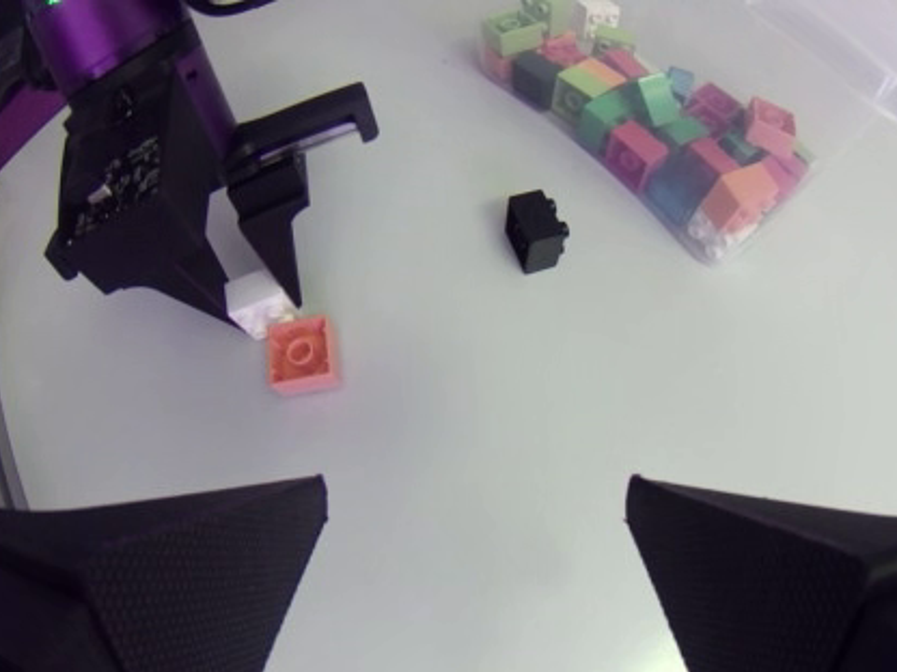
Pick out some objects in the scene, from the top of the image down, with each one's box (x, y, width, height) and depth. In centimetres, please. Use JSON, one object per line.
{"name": "green toy brick", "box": [483, 11, 65, 47], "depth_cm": 26.4}
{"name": "green toy brick", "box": [593, 26, 43, 32], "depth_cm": 20.2}
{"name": "pink toy brick", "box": [537, 32, 49, 37], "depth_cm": 23.7}
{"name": "pink toy brick", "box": [481, 45, 32, 43], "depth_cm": 30.0}
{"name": "pink toy brick", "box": [602, 47, 47, 33], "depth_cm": 20.9}
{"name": "black toy brick", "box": [511, 52, 52, 58], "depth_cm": 27.9}
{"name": "green toy brick", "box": [552, 67, 60, 58], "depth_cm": 25.4}
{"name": "green toy brick", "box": [634, 73, 47, 54], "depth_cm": 21.1}
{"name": "pink toy brick", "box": [684, 84, 60, 54], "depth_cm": 18.2}
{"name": "green toy brick", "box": [576, 88, 58, 67], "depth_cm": 25.4}
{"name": "pink toy brick", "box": [746, 97, 50, 60], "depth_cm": 16.2}
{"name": "green toy brick", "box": [656, 116, 53, 33], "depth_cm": 21.2}
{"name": "pink toy brick", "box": [604, 121, 64, 71], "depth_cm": 25.7}
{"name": "pink toy brick", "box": [688, 138, 52, 39], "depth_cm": 20.5}
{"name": "pink toy brick", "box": [701, 162, 80, 71], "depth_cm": 20.8}
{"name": "black toy brick", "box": [507, 190, 62, 84], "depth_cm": 23.6}
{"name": "pink toy brick", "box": [267, 317, 74, 79], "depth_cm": 23.0}

